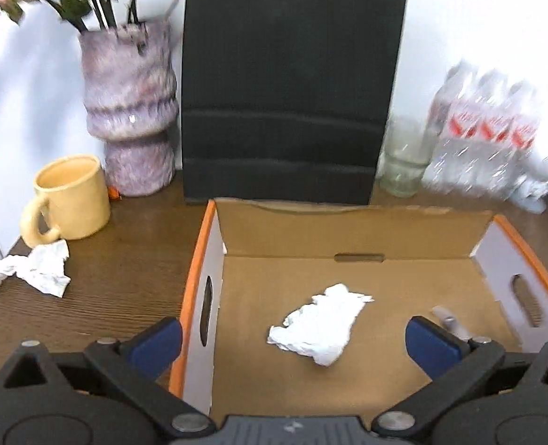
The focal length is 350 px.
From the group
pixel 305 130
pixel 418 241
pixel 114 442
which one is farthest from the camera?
pixel 305 130

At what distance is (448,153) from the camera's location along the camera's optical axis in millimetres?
509

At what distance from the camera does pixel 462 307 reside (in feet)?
1.108

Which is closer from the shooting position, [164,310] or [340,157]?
[164,310]

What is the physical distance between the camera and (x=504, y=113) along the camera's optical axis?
462 mm

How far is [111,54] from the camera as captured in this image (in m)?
0.357

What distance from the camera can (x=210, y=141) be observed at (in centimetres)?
43.4

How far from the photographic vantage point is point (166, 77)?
0.419 metres

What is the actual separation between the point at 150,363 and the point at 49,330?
0.266 meters

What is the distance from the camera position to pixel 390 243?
387 mm

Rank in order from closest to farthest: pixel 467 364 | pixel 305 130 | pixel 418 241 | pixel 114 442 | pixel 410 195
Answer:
pixel 114 442
pixel 467 364
pixel 418 241
pixel 305 130
pixel 410 195

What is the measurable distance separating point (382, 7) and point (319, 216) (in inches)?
9.99

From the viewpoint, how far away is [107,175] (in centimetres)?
48.6

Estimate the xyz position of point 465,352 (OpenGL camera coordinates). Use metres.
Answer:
(0.059, -0.040, -0.092)

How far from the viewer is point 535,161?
1.620 feet

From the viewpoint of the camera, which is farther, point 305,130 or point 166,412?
point 305,130

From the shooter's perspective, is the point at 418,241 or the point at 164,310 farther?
the point at 418,241

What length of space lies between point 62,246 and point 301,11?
0.390m

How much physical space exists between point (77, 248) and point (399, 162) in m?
0.474

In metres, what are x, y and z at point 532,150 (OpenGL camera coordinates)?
(0.455, 0.134, -0.492)

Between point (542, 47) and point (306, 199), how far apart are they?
50.7 cm

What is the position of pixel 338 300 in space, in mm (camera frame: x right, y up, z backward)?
(55, -68, -296)

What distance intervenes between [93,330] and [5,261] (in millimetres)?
156
